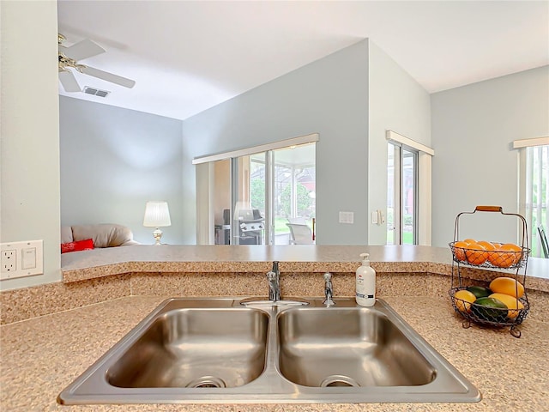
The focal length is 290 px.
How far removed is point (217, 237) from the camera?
4.56m

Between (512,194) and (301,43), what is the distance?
2866 millimetres

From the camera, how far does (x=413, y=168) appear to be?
3.77m

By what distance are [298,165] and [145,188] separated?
2.85 metres

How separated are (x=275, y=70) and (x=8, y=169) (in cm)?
298

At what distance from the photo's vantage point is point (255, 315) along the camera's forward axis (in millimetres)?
974

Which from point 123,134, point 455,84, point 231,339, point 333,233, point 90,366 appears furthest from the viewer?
point 123,134

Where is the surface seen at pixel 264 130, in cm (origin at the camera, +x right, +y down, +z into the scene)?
(-12, -94, 362)

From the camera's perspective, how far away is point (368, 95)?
261 centimetres

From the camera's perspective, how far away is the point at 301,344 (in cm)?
96

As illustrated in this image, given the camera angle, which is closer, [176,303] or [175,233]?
[176,303]

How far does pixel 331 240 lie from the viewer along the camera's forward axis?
2.92 metres

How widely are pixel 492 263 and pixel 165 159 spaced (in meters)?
5.03

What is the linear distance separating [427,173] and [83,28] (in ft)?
13.2

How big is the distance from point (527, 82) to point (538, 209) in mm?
1393

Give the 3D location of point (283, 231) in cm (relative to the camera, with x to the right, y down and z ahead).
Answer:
(11, 32, 363)

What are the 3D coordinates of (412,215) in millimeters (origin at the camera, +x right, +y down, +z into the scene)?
(1769, 127, 3699)

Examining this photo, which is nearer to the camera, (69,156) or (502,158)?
(502,158)

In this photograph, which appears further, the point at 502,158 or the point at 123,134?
the point at 123,134

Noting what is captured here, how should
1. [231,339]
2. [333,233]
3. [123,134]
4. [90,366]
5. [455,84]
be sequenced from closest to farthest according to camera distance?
[90,366]
[231,339]
[333,233]
[455,84]
[123,134]

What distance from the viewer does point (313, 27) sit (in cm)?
244

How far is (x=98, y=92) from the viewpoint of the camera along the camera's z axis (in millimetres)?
3754

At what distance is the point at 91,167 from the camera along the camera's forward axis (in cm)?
427
